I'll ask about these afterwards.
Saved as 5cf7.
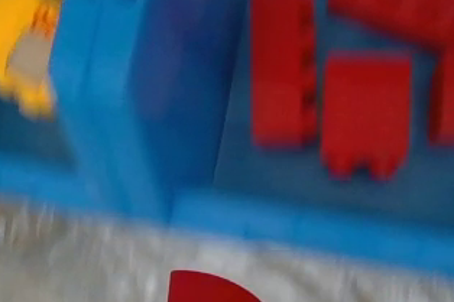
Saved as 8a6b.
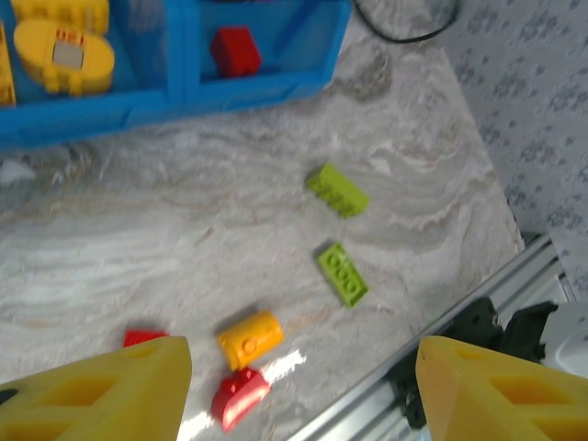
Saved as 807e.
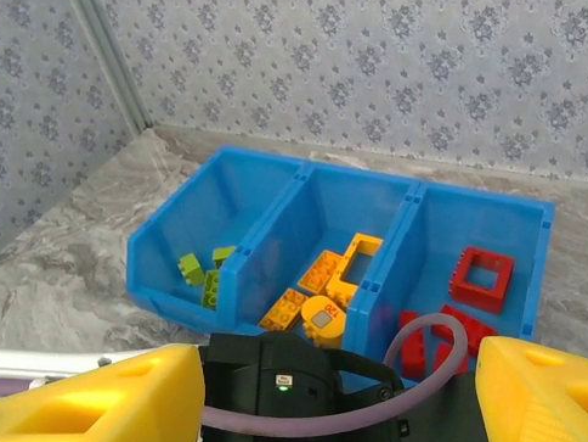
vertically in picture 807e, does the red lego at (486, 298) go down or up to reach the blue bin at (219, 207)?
up

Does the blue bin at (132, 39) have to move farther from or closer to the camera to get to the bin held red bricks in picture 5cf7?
farther

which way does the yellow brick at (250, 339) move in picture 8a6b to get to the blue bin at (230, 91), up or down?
up

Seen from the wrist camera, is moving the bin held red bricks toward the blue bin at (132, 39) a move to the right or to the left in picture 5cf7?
left

